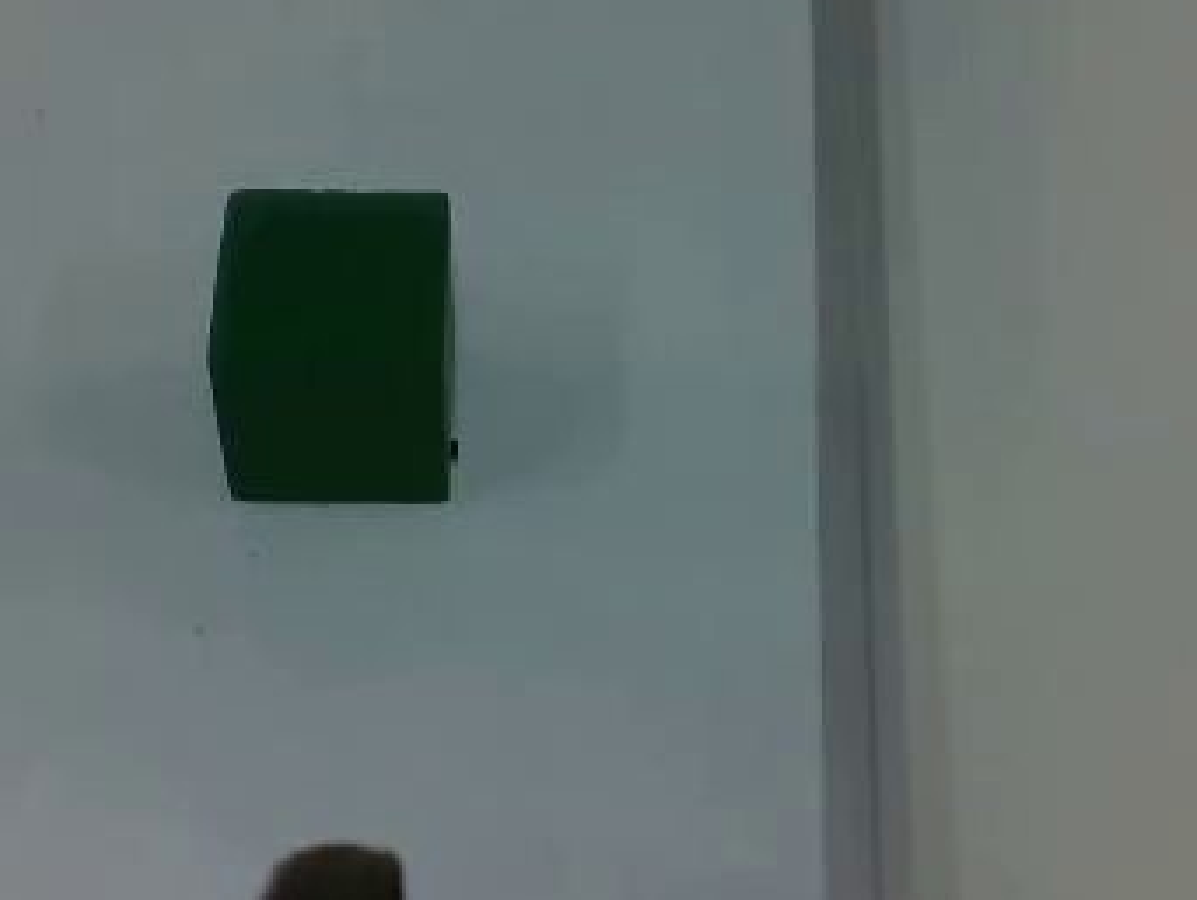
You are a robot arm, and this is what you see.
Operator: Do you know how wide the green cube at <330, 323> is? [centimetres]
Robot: Looks like 4.9 centimetres.
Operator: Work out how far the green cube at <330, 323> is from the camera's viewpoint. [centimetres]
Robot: Somewhere near 43.7 centimetres.
